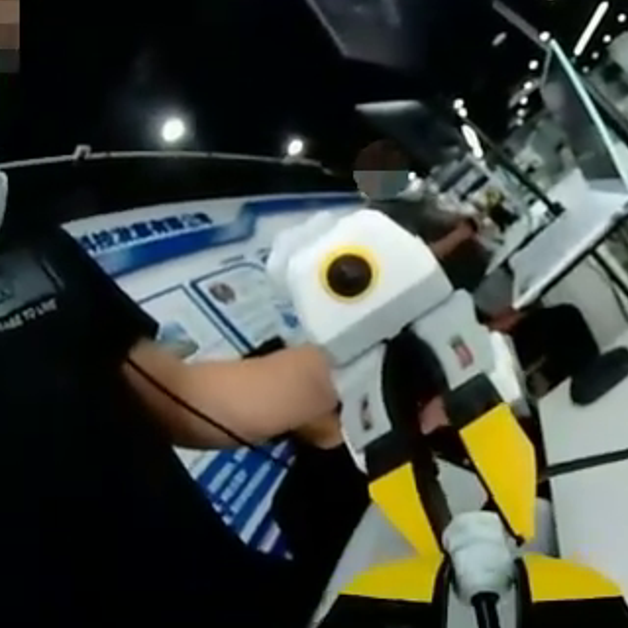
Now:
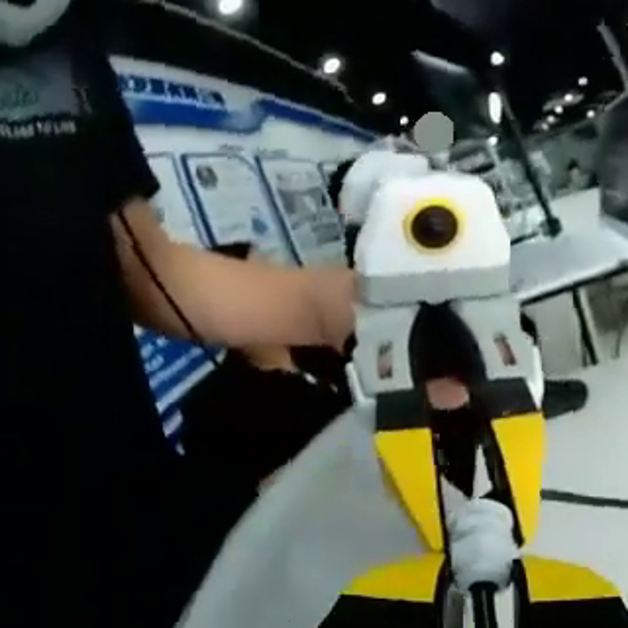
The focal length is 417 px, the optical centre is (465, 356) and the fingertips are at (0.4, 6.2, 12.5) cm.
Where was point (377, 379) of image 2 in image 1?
[363, 433]
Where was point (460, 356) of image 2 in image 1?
[426, 377]
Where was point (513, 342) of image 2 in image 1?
[469, 341]
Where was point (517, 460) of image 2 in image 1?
[494, 460]
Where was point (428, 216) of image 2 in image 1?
[339, 268]
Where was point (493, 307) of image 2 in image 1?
[444, 314]
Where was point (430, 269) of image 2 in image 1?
[366, 312]
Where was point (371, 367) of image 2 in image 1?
[357, 424]
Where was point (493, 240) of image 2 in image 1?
[409, 257]
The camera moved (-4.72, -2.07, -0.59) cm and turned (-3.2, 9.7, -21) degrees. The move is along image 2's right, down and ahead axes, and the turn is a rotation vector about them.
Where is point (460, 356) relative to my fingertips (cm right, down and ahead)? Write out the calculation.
In image 1: (426, 377)
Lens distortion: small
Corrected for the turn = (426, 377) rotated by (3.2, -9.7, 21) degrees = (354, 326)
Disparity in x = 354 - 460 = -106 px
Pixels from centre = 354 - 465 = -111 px
Depth = (focal length * move right - pixels from centre * move ahead) / disparity = (417 * (-4.72) - (-111) * (-0.59)) / (-106) = (-1968.24 - 65.49) / (-106) = -2033.73 / (-106) = 19.2 cm
Right of the camera = (x - centre x) * depth / focal length = (460 - 465) * 19.2 / 417 = -0.2 cm
Down from the camera = (y - centre y) * depth / focal length = (356 - 356) * 19.2 / 417 = 0.0 cm
Offset = (right, down, depth) - fingertips = (-0.2, 0.0, 19.2) - (0.4, 6.2, 12.5) = (-0.6, -6.2, 6.7) cm
Would closing now pinch that exact spot? no
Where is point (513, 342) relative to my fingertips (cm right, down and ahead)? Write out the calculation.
In image 1: (469, 341)
Lens distortion: small
Corrected for the turn = (469, 341) rotated by (3.2, -9.7, 21) degrees = (409, 307)
Disparity in x = 409 - 513 = -104 px
Pixels from centre = 409 - 465 = -56 px
Depth = (focal length * move right - pixels from centre * move ahead) / disparity = (417 * (-4.72) - (-56) * (-0.59)) / (-104) = (-1968.24 - 33.04) / (-104) = -2001.28 / (-104) = 19.2 cm
Right of the camera = (x - centre x) * depth / focal length = (513 - 465) * 19.2 / 417 = 2.2 cm
Down from the camera = (y - centre y) * depth / focal length = (342 - 356) * 19.2 / 417 = -0.6 cm
Offset = (right, down, depth) - fingertips = (2.2, -0.6, 19.2) - (0.4, 6.2, 12.5) = (1.8, -6.8, 6.7) cm
Would closing now pinch that exact spot? no
